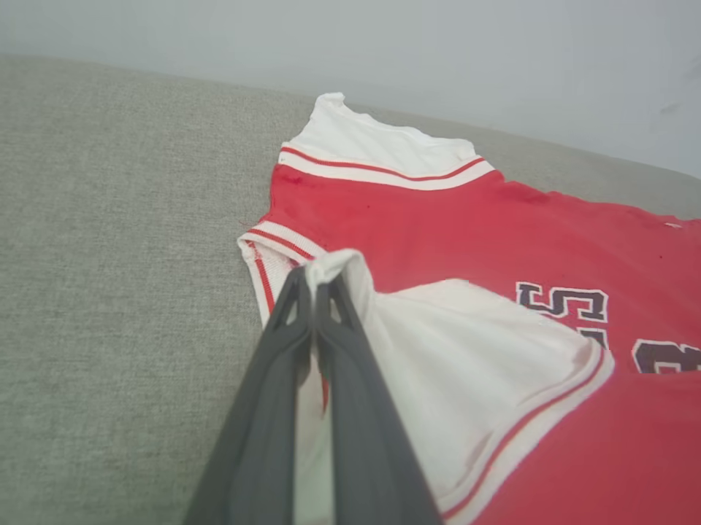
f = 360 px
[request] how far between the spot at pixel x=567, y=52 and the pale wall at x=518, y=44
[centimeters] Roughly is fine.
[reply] 9
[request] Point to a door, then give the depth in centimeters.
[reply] no door in this image
